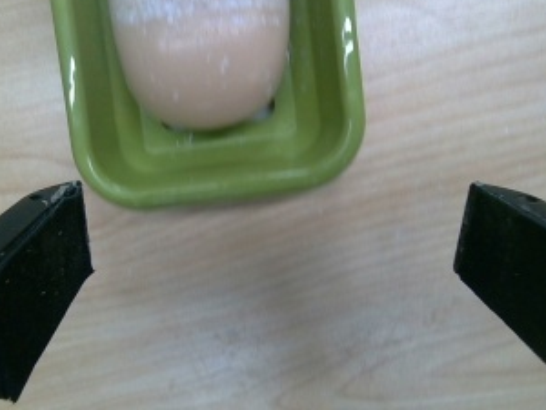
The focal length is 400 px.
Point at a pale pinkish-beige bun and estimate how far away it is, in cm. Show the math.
Pixel: (201, 55)
Edge pixels: (117, 51), (286, 51)
Span in pixels = 286 - 117 = 169 px
Physical span ~ 5.5 cm
Depth = focal length * physical span / span in pixels = 400 * 5.5 / 169 = 13.0 cm
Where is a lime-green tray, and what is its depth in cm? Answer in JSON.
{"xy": [210, 168], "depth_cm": 14.2}
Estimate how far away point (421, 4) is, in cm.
15.2
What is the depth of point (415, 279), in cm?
16.2
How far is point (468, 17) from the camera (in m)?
0.152
